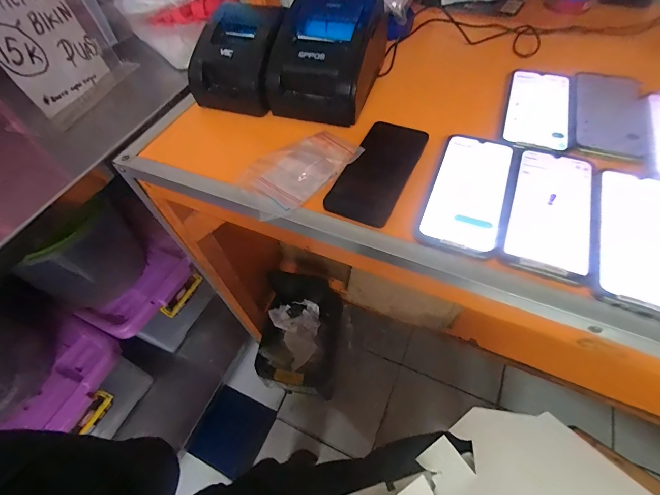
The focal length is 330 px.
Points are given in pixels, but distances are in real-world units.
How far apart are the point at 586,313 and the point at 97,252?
3.424 ft

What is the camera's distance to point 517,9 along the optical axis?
1.965 feet

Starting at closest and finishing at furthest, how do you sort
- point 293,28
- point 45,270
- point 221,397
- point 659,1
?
1. point 293,28
2. point 659,1
3. point 45,270
4. point 221,397

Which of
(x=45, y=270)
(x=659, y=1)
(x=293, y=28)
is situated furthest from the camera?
(x=45, y=270)

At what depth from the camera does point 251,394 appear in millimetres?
1042

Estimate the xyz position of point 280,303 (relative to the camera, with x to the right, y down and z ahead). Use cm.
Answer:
(-13.7, 15.4, 91.8)

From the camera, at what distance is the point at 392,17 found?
1.843ft

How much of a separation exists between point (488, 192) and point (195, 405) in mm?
1007

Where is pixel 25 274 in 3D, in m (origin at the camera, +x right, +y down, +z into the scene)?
(-0.740, 0.065, 0.806)

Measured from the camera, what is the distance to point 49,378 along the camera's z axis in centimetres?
76.3

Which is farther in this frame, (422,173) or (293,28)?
(293,28)

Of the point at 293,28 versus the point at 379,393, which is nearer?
the point at 293,28

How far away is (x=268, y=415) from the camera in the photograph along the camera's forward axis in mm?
1154

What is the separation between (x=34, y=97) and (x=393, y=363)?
1.049 metres

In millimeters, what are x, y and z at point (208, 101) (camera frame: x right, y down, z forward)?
(-176, -211, 482)

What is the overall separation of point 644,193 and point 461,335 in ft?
1.788

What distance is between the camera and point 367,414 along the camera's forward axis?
40.27 inches

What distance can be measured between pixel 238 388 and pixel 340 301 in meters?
0.458

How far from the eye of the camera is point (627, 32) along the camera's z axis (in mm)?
557

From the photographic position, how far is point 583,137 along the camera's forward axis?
16.10 inches

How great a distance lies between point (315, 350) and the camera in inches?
31.99

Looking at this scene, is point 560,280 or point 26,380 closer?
point 560,280

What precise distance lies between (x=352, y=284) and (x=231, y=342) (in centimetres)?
53.2
